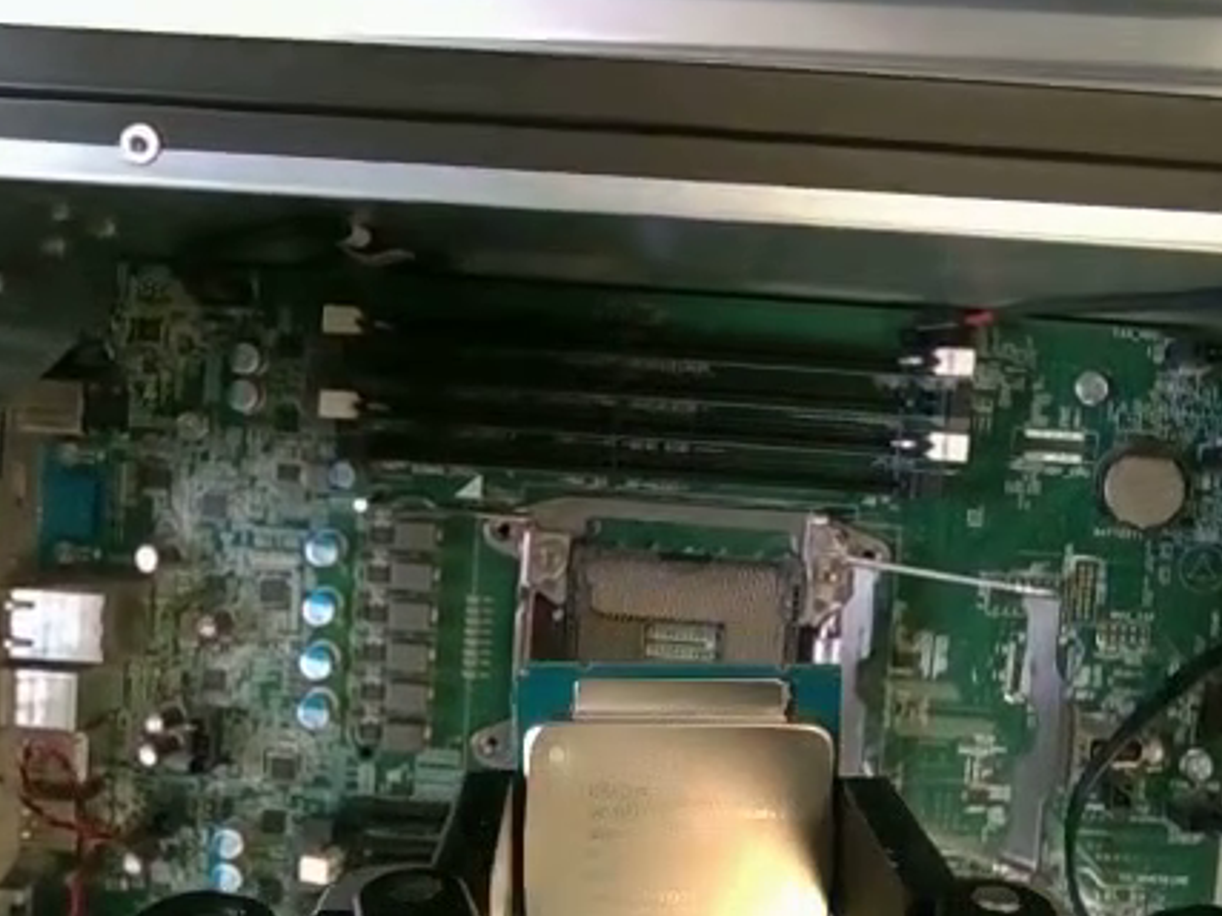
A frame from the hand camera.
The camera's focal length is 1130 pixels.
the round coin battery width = 0.023 metres
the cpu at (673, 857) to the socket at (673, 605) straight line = 0.147 metres
